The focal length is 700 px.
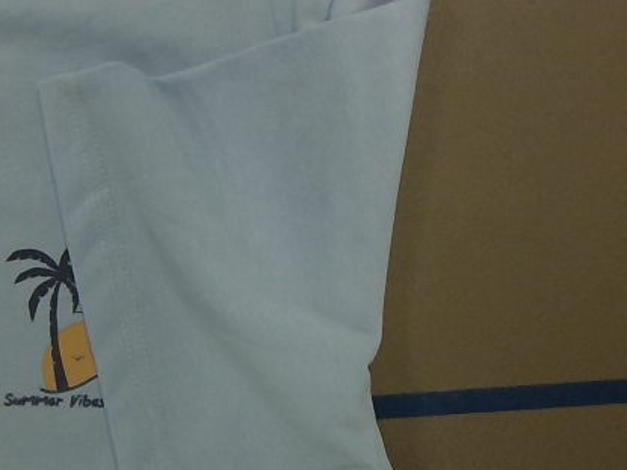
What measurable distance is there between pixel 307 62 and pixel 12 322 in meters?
0.158

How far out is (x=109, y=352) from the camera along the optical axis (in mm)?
275

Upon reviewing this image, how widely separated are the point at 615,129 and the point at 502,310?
0.287 ft

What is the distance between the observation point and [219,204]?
0.281m

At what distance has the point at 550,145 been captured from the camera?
0.945 feet

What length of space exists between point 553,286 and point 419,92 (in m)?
0.096

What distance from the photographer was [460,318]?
0.939 ft

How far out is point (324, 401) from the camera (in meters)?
0.277

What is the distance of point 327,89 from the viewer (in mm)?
283

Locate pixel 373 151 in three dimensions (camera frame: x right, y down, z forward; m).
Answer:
(0.024, -0.034, 0.284)

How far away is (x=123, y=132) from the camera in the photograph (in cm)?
28.0

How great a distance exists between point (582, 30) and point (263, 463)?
0.218m

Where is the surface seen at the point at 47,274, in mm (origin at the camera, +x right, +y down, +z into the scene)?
(-107, 16, 277)

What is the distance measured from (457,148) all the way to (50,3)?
17.5 centimetres

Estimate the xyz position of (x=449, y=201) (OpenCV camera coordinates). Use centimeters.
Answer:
(5.5, -1.4, 28.7)

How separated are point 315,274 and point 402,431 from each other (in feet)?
0.239

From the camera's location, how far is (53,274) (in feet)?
0.909

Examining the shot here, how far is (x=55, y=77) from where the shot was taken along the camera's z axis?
277mm
